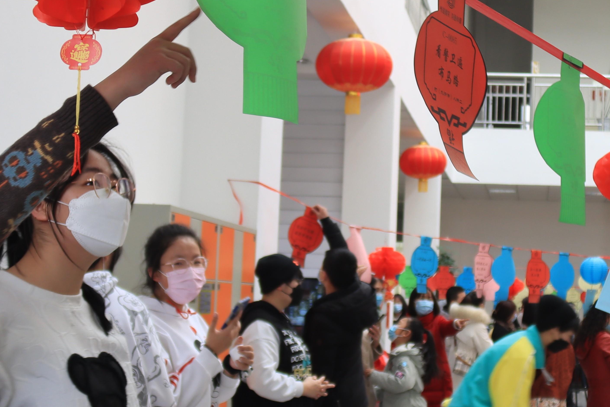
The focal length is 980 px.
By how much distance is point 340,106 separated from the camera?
381 inches

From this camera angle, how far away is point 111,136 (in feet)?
13.5

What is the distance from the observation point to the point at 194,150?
5131 mm

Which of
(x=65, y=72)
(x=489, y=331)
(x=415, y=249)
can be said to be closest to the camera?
(x=65, y=72)

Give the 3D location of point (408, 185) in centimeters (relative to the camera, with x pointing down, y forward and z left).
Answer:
(-21, 1203, -127)

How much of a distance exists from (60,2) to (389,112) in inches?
308

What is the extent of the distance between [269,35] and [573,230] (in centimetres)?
1659

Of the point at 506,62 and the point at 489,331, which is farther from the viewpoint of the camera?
the point at 506,62

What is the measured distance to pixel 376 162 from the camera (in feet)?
30.4

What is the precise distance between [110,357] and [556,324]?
3365 mm

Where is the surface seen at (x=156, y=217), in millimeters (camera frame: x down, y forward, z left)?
(61, 4024, 605)

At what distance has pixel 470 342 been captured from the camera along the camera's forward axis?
7347 millimetres

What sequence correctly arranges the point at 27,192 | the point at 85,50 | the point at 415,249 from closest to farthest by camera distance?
the point at 27,192 < the point at 85,50 < the point at 415,249

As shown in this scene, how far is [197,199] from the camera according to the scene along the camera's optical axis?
5.14 m

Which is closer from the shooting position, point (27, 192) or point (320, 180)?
point (27, 192)

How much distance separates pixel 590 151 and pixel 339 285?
417 inches

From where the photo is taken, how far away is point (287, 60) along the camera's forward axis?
6.39 feet

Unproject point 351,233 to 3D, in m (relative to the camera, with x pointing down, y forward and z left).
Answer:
(0.24, 7.63, -0.36)

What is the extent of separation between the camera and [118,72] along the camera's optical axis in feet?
4.75

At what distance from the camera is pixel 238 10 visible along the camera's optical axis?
1950 millimetres

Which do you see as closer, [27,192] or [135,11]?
[27,192]

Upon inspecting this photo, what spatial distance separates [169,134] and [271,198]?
0.77 m

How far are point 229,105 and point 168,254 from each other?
7.63ft
